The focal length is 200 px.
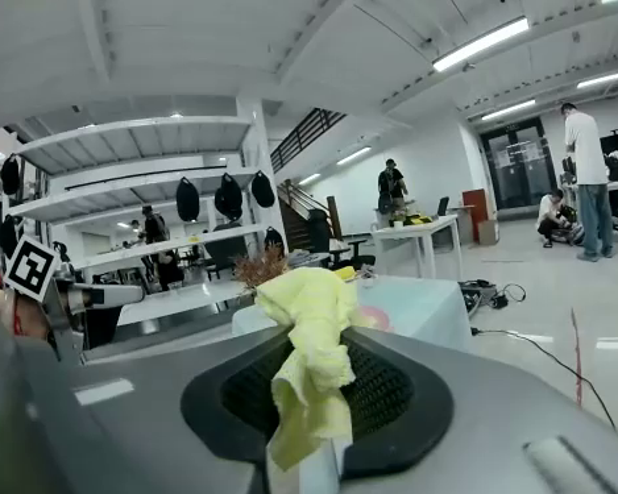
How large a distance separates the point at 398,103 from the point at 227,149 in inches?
120.57

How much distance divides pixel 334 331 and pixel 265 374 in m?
0.038

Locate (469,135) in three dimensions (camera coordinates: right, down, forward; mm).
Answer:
(3638, -2460, 3274)

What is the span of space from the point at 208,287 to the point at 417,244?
230.2 centimetres

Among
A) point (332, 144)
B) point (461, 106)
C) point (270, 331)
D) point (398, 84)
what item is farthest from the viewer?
point (332, 144)

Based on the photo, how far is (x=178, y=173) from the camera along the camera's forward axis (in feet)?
3.713

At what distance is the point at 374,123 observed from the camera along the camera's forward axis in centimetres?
387.5

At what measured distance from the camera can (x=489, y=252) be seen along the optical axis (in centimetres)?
250.0

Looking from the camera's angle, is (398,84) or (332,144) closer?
(398,84)

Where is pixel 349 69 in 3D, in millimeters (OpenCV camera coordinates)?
(545, -2445, 2087)

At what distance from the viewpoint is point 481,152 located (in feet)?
11.943

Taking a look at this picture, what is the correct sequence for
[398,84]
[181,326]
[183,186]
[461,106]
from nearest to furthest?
[183,186] → [181,326] → [398,84] → [461,106]

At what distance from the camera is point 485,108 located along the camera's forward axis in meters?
2.807

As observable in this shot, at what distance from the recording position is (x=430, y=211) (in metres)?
3.890

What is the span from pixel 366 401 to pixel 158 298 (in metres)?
1.742

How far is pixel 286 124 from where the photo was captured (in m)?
4.940

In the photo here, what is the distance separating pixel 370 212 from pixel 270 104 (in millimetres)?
3641

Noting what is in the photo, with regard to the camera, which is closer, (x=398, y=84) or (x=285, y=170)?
(x=398, y=84)

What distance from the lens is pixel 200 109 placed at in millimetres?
1950

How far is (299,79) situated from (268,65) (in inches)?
21.10

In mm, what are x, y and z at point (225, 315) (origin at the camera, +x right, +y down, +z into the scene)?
(-822, 689, 1886)

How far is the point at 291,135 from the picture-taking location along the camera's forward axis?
5.465 meters

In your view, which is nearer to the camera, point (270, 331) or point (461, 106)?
point (270, 331)
